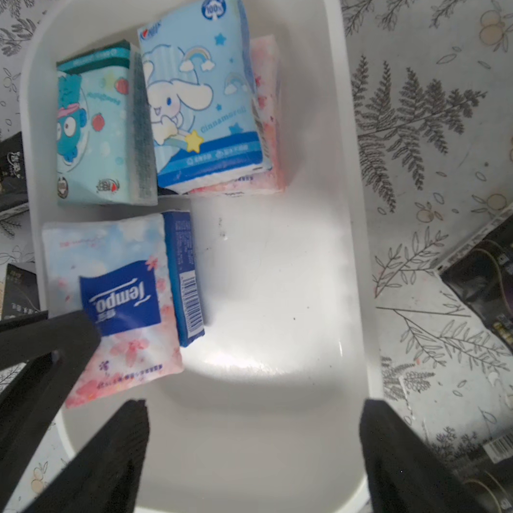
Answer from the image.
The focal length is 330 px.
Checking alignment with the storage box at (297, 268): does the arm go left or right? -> Right
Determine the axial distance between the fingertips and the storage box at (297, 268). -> 10.2 cm
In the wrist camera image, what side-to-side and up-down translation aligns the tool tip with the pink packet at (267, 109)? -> 0.5 cm to the right, 6.6 cm up
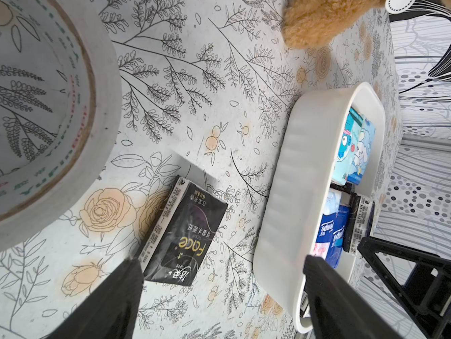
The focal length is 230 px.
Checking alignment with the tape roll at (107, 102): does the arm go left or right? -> Left
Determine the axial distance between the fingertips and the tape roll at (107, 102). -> 2.4 cm
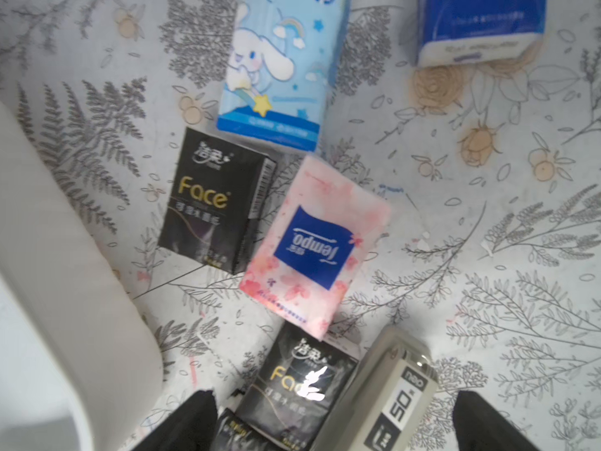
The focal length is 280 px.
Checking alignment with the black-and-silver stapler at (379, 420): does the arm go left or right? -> Right
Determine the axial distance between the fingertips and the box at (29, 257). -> 4.7 cm
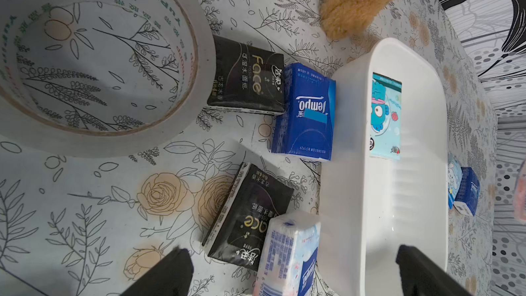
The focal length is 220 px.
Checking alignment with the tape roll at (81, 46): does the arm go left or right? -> Left
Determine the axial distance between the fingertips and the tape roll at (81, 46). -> 7.5 cm
